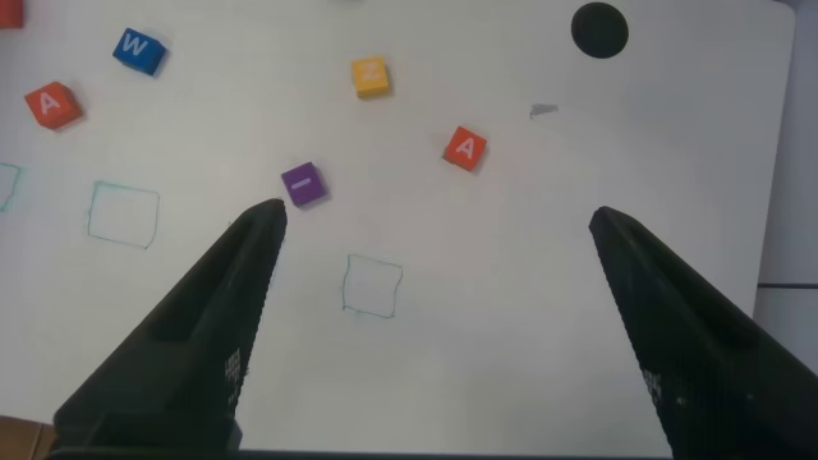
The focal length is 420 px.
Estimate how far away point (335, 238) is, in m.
0.38
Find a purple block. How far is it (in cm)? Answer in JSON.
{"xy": [302, 180], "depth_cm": 36.3}
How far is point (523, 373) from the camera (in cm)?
37.7
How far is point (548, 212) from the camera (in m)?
0.39
